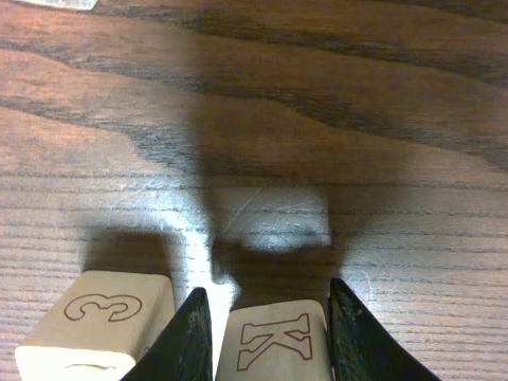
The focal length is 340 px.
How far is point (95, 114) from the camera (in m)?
0.090
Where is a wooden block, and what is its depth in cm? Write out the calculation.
Pixel: (274, 348)
Edge pixels: (224, 340), (325, 340)
Span in pixels = 325 - 224 = 101 px
Physical span ≈ 2.5 cm
Distance from the camera = focal length · physical span / span in pixels = 340 · 2.5 / 101 = 8.4 cm
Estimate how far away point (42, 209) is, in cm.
10.1
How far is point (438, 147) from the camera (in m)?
0.087
